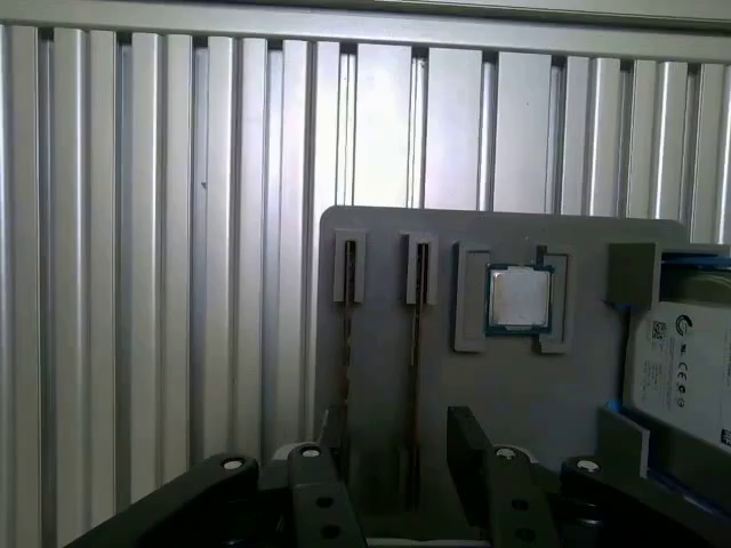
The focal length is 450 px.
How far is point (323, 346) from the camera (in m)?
0.243
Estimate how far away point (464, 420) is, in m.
0.138
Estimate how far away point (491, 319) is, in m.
0.237
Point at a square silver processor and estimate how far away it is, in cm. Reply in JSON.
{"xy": [519, 301], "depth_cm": 23.6}
